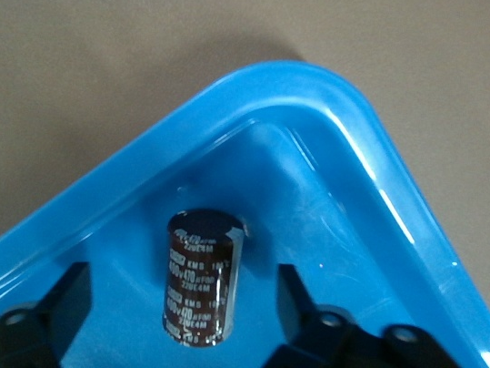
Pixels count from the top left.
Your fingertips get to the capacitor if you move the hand 0.3 inches to the right, 0.8 inches up and 1.4 inches back.
